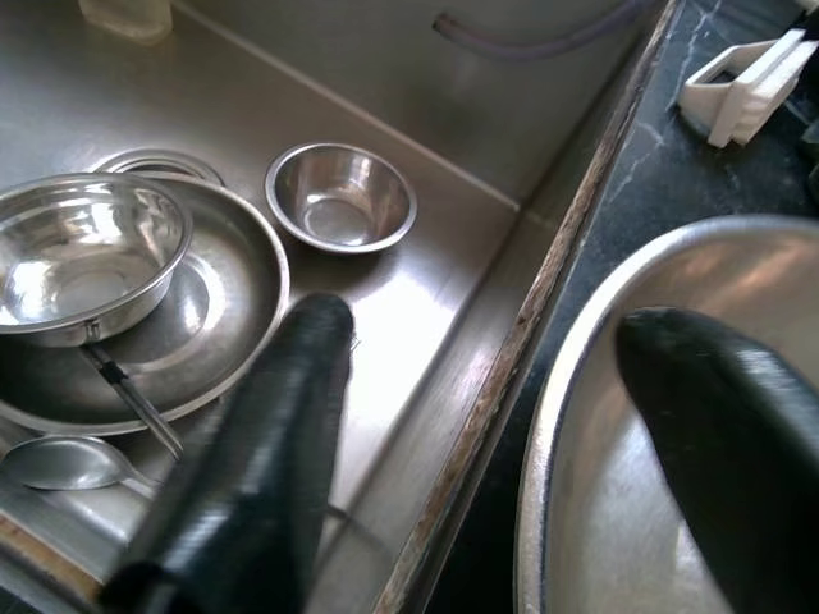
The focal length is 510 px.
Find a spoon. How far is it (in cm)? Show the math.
Location: (51, 462)
Edge pixels: (78, 489), (81, 437)
Apparent size = sqrt((81 - 78)**2 + (489 - 437)**2) = 52 px
Physical size ~ 2.8 cm
Distance from the camera = focal length * physical size / apparent size = 510 * 2.8 / 52 = 27.5 cm
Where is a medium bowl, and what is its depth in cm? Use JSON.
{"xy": [85, 256], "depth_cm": 33.8}
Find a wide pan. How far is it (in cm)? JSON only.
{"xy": [224, 320], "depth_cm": 34.2}
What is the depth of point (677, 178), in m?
0.19
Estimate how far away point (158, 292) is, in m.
0.31
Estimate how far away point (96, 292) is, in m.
0.33
